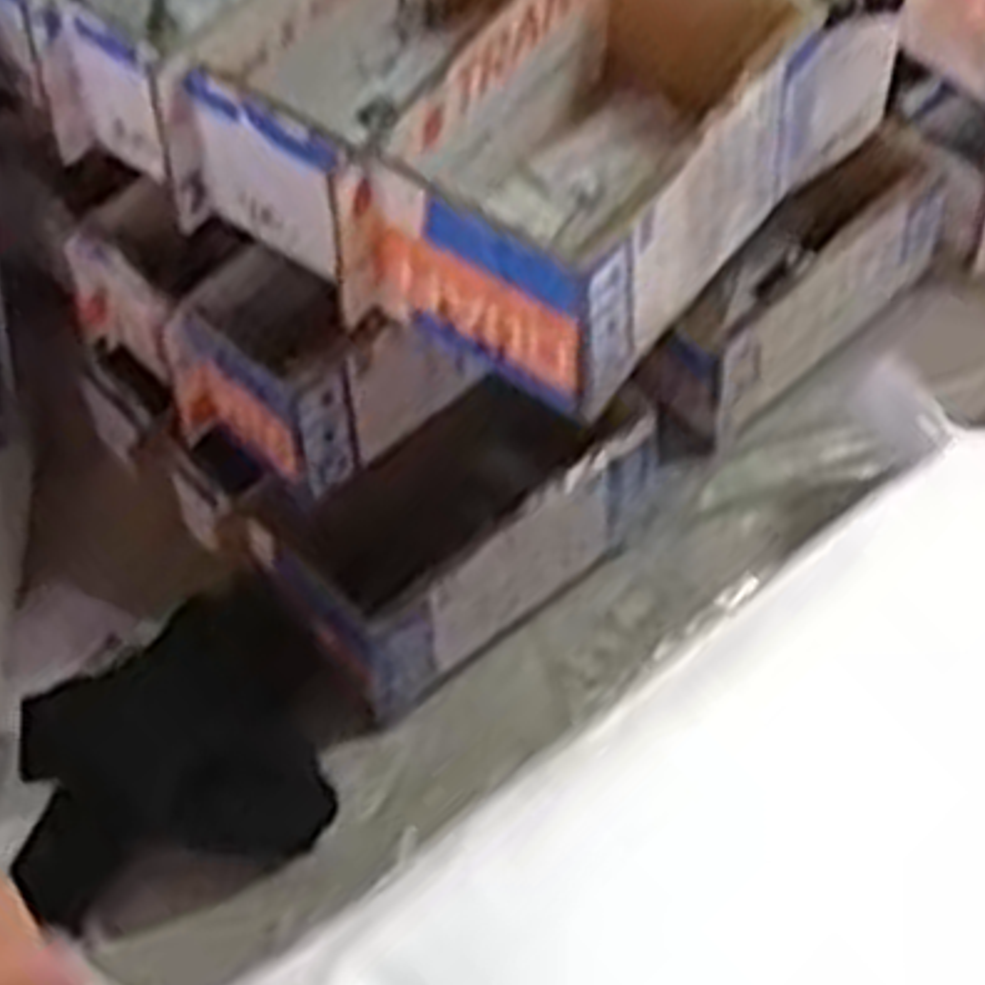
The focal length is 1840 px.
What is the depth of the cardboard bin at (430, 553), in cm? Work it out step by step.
Endpoints: (313, 640), (636, 393)
Physical size ≈ 16.9 cm
Apparent size = √((636 − 313)² + (640 − 393)²) = 407 px
Distance = focal length × physical size / apparent size = 1840 × 16.9 / 407 = 76.4 cm
